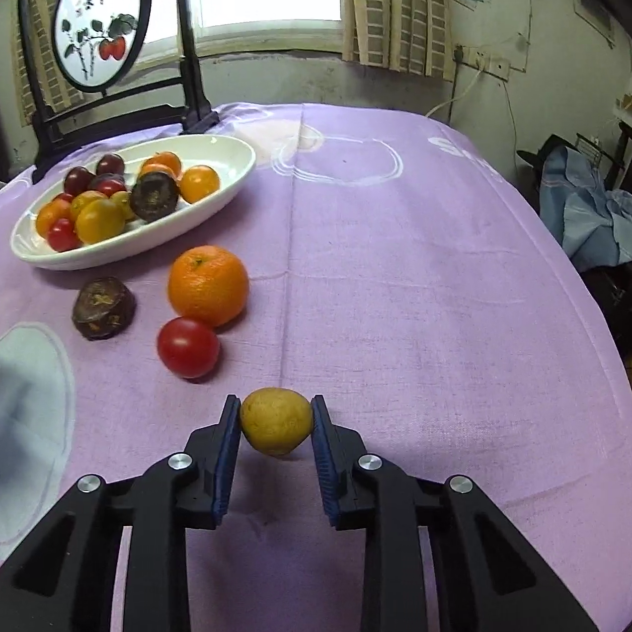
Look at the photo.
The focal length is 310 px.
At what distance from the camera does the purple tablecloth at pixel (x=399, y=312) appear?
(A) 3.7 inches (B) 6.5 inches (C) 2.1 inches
(B)
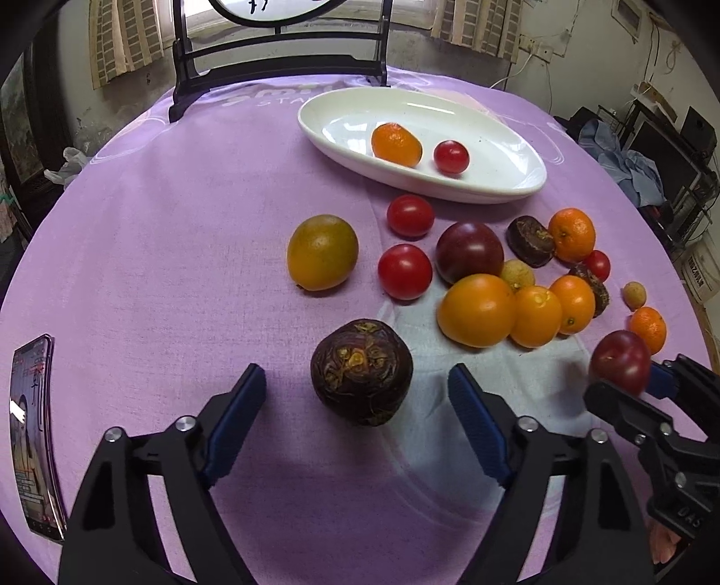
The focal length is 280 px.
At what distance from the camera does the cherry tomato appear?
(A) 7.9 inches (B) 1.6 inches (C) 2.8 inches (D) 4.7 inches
(A)
